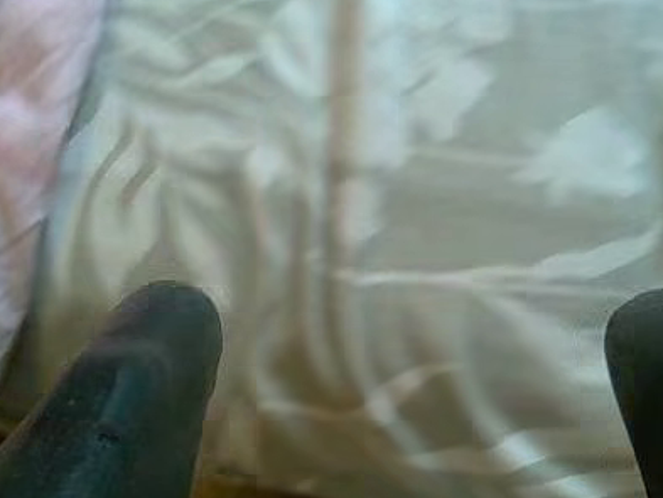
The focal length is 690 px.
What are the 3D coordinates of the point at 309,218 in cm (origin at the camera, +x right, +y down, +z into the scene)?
(-0.9, -1.2, 27.0)

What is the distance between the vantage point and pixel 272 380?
10.54 inches

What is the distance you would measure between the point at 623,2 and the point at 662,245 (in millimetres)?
113

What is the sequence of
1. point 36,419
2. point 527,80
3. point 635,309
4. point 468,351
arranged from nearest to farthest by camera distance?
1. point 36,419
2. point 635,309
3. point 468,351
4. point 527,80

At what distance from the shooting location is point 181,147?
28.1cm

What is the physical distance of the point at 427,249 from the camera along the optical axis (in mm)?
264

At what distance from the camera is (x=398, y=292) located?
0.258 m

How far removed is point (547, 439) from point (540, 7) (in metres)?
0.184

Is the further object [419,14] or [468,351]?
[419,14]

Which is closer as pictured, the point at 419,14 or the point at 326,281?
the point at 326,281

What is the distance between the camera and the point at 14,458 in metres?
0.062

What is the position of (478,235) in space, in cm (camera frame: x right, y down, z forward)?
(5.7, -0.5, 26.5)

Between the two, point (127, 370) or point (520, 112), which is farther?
point (520, 112)

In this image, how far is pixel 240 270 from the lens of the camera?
267 millimetres

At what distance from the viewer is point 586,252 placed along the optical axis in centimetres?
26.2

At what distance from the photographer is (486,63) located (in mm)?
290

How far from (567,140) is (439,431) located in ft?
0.422

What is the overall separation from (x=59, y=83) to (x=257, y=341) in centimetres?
13.1

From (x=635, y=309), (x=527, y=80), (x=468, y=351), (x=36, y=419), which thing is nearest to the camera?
(x=36, y=419)

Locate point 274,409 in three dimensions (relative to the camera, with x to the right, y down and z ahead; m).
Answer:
(-0.023, 0.064, 0.271)

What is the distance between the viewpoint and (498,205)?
269 millimetres

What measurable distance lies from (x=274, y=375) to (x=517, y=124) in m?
0.142

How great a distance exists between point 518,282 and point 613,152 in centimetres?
7.0
